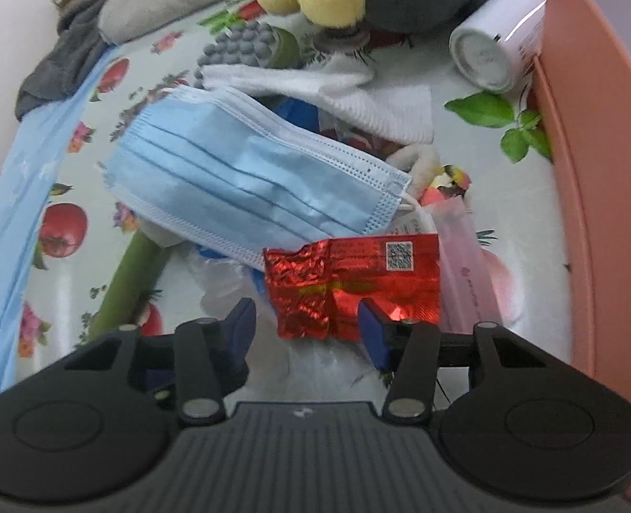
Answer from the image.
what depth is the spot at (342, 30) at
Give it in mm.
297 mm

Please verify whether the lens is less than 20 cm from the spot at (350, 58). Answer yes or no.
No

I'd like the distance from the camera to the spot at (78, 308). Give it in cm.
29.8 cm

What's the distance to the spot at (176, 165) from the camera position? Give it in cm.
18.8 cm

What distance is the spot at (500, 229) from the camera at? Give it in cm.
19.8 cm

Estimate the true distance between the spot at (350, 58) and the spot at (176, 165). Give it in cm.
18.6 cm

